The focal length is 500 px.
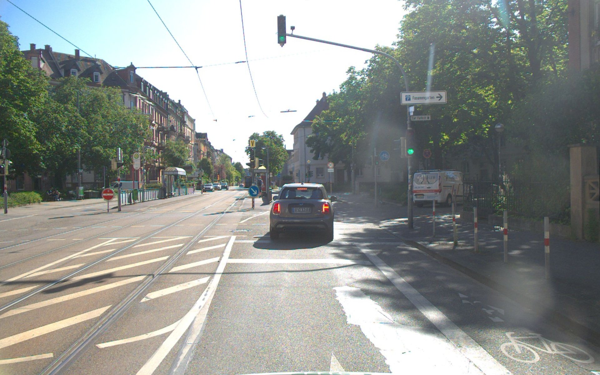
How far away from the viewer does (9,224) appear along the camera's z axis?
810 inches

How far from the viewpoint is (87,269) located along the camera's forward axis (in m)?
9.11

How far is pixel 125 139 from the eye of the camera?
63051 mm

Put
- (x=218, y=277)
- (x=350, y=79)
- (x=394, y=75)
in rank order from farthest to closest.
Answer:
(x=350, y=79) → (x=394, y=75) → (x=218, y=277)

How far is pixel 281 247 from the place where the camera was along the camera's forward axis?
11.6m

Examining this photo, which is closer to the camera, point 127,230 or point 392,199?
point 127,230

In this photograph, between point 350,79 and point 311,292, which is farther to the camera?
point 350,79

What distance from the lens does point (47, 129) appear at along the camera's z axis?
4215 cm

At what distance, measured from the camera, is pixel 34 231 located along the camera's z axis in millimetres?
17292

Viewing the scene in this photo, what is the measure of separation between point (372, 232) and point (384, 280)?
23.7ft

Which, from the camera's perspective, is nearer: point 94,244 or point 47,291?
point 47,291

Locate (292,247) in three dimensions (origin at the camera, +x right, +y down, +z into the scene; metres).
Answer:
(-0.30, 1.40, 11.69)

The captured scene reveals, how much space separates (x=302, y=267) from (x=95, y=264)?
395 cm

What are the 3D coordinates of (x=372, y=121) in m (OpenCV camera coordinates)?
(4.79, -4.24, 35.69)

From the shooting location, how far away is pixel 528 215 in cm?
1386

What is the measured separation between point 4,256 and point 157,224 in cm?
784

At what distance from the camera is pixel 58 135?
42.1 meters

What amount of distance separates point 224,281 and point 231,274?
1.88ft

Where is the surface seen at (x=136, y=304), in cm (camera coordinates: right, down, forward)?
(-206, 140, 618)

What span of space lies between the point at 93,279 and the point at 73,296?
4.23 feet

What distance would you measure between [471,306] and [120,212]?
23.5 m

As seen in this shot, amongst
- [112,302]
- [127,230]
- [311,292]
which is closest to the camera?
[112,302]

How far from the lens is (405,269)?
9107 millimetres
